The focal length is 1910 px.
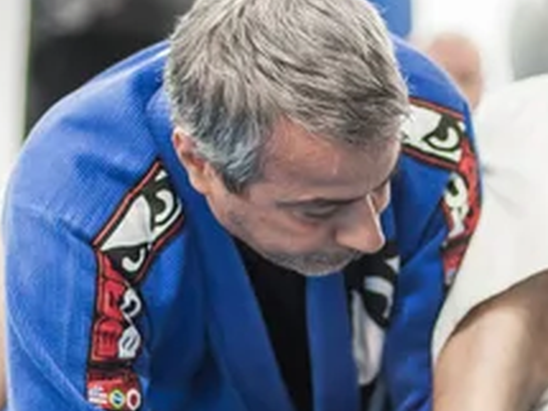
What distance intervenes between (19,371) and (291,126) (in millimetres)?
382

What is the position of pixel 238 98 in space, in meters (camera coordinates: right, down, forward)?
(-0.03, -0.10, 1.84)

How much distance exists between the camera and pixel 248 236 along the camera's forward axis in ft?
6.46

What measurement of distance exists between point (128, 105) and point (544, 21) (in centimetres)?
253

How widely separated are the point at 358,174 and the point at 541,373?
50 cm

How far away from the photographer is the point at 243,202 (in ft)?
6.29

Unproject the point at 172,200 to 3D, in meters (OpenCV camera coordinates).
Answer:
(-0.11, -0.01, 2.03)

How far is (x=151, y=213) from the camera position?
2007 millimetres

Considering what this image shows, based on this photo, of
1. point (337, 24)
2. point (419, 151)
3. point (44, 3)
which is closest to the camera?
point (337, 24)

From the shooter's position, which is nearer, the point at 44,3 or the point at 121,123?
the point at 121,123

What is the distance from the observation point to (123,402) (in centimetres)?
195

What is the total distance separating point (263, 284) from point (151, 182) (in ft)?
0.65

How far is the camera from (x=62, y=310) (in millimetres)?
1917

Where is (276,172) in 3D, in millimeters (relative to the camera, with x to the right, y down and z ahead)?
(3, -32, 1851)

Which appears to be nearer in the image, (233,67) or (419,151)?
(233,67)

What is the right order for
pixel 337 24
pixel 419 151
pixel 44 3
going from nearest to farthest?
pixel 337 24, pixel 419 151, pixel 44 3

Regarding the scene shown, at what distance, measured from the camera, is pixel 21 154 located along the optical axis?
2047 millimetres

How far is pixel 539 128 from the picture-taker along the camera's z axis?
2362mm

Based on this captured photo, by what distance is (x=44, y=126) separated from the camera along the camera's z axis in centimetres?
207

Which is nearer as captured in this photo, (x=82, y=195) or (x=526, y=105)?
(x=82, y=195)

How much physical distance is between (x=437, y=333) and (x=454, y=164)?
0.20 metres

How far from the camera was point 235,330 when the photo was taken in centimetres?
211

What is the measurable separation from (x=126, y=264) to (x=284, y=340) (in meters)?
0.28
